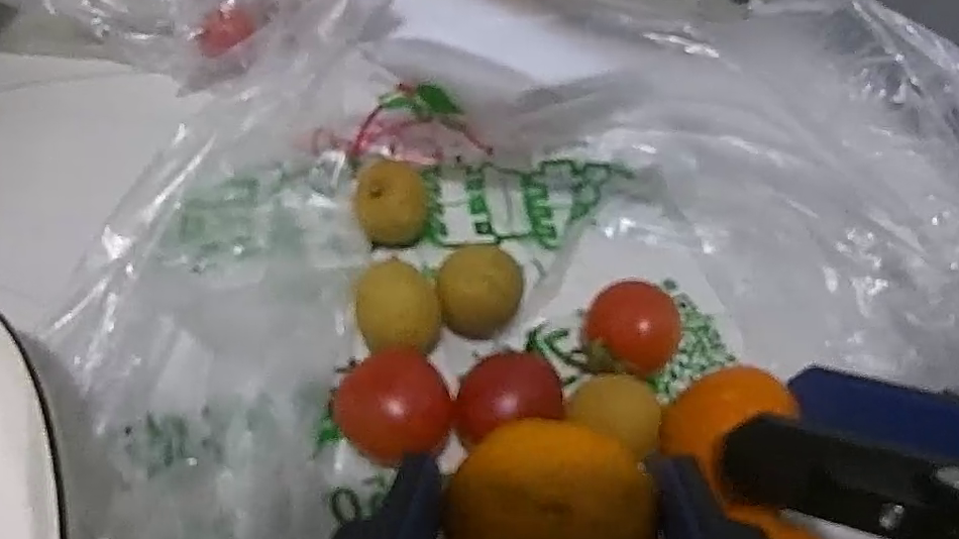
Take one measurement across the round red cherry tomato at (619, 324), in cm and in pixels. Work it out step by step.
Actual span ≈ 2.8 cm
Endpoints: (583, 320), (680, 333)
Span in the image = sqrt((680 - 583)^2 + (333 - 320)^2) = 98 px
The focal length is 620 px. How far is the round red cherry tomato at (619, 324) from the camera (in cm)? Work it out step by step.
Depth = focal length * actual span / span in the image = 620 * 2.8 / 98 = 17.7 cm
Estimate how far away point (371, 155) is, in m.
0.20
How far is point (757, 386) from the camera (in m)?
0.14
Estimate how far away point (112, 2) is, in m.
0.22
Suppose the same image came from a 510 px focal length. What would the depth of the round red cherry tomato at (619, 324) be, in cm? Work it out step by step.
Depth = focal length * actual span / span in the image = 510 * 2.8 / 98 = 14.6 cm
